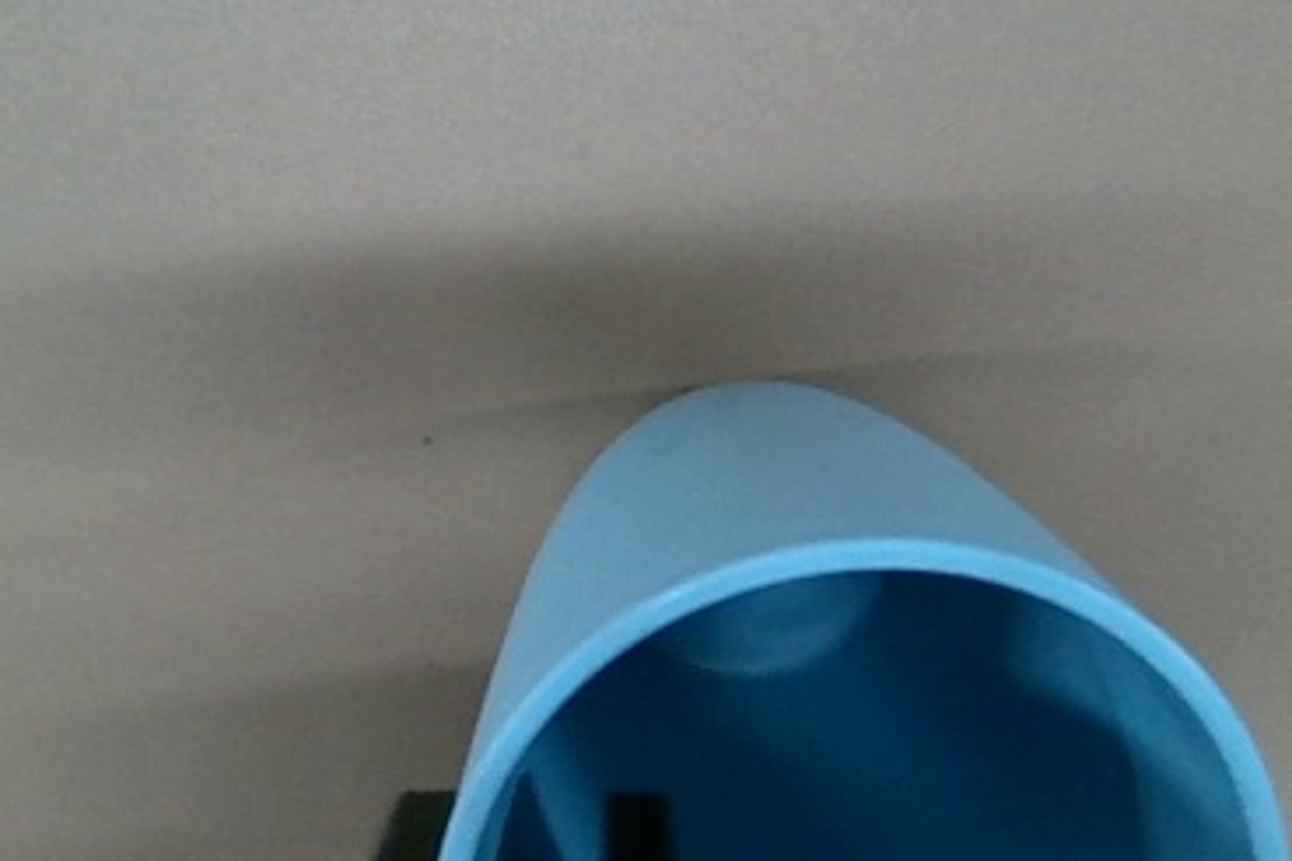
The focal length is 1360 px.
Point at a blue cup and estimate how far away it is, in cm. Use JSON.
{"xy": [933, 757], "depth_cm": 19.1}
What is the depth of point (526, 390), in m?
0.21
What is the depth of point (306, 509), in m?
0.22
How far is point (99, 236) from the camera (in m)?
0.21
